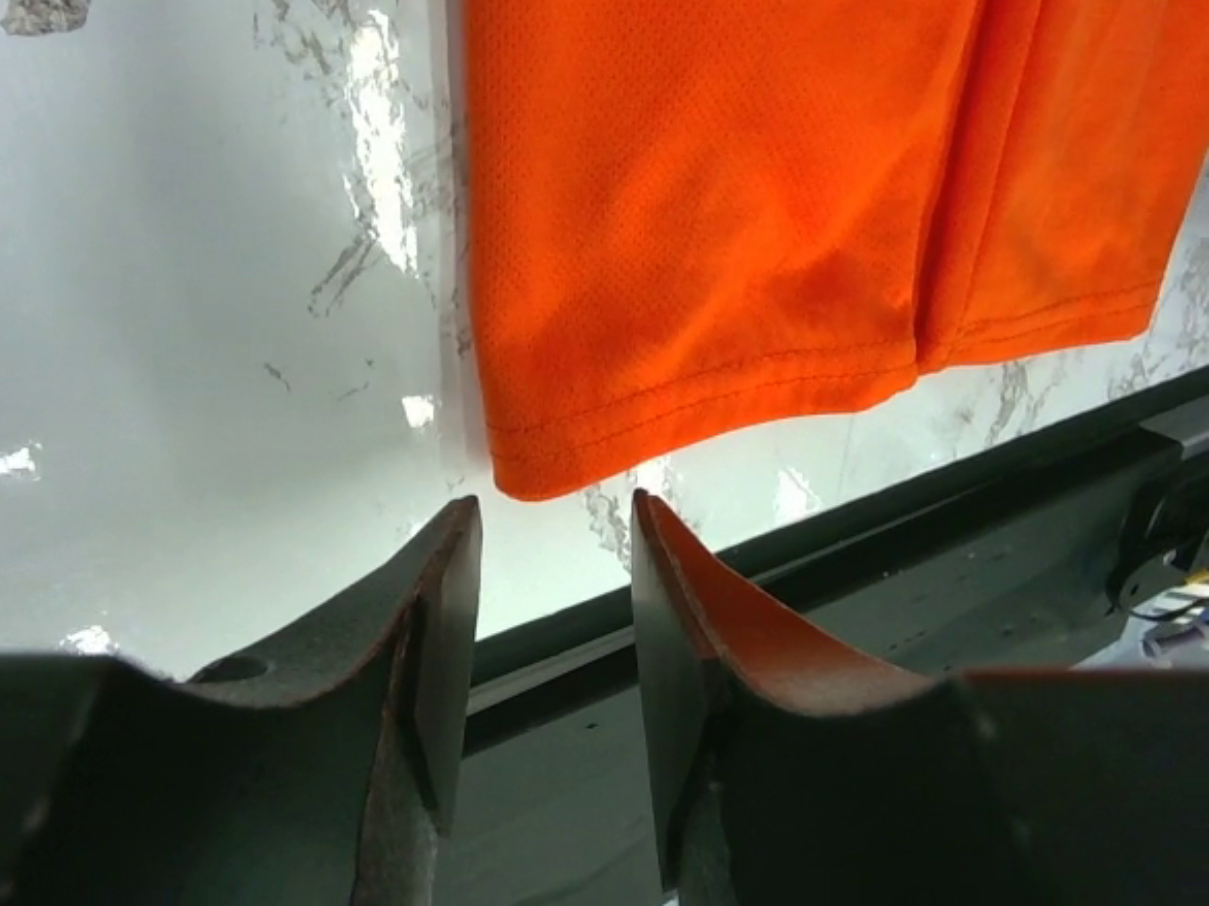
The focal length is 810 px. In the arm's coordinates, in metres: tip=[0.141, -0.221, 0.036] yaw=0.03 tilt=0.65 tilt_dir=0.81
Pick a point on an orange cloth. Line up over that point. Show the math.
Orange cloth: pixel (799, 164)
Going straight down, the gripper lands at: (514, 476)
Offset right in the picture ≈ 0.068 m
Offset up in the picture ≈ 0.055 m
Picture right, in the arm's axes = (cos(yaw), sin(yaw)) = (cos(0.03), sin(0.03)) = (1.000, 0.030)
Picture up, in the arm's axes = (-sin(yaw), cos(yaw)) = (-0.030, 1.000)
Move = offset right × picture right + offset up × picture up = 0.068 × (1.000, 0.030) + 0.055 × (-0.030, 1.000) = (0.066, 0.057) m
New position = tip + move = (0.141, -0.221) + (0.066, 0.057) = (0.207, -0.164) m
Length of the move = √(0.066² + 0.057²) = 0.087 m
Already lined up (within 0.02 m)? 0.087 ≥ 0.02, so no
